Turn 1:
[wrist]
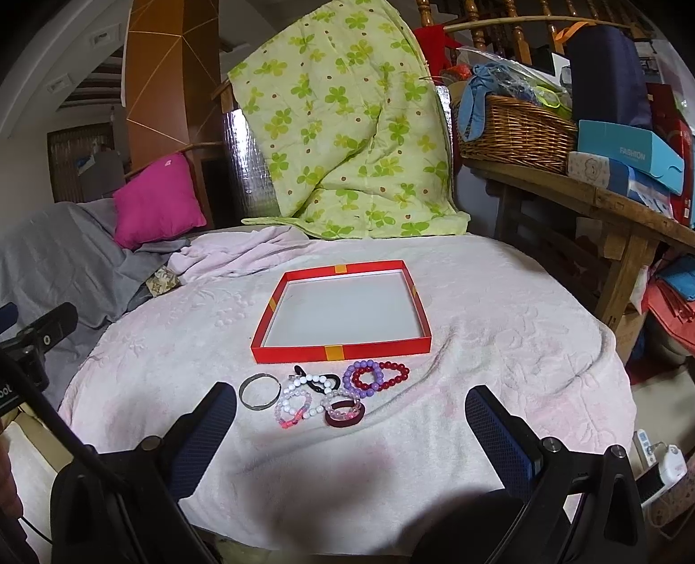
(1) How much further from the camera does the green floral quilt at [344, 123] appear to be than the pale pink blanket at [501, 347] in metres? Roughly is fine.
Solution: 0.59 m
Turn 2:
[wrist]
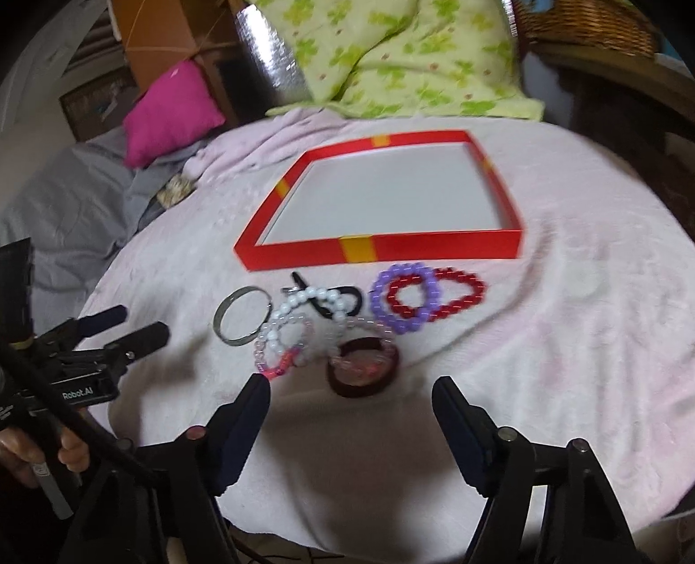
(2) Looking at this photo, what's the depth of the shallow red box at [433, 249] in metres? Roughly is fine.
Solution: 0.20 m
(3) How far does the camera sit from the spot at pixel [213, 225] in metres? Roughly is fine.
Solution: 0.39 m
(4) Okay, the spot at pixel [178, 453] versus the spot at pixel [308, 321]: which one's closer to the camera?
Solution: the spot at pixel [178, 453]
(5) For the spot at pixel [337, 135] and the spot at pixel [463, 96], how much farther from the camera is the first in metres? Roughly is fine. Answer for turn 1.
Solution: 0.34 m
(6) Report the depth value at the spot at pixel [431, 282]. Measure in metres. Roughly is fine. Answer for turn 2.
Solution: 0.19 m
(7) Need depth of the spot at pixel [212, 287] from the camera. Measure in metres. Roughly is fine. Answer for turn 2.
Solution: 0.27 m
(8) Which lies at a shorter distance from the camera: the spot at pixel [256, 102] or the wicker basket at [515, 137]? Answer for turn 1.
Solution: the wicker basket at [515, 137]
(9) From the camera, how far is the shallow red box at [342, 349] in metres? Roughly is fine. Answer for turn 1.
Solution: 0.37 m
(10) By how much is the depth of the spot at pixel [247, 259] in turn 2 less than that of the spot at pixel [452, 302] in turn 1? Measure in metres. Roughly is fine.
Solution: 0.23 m
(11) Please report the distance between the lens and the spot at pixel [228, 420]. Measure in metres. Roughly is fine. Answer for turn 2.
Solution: 0.07 m
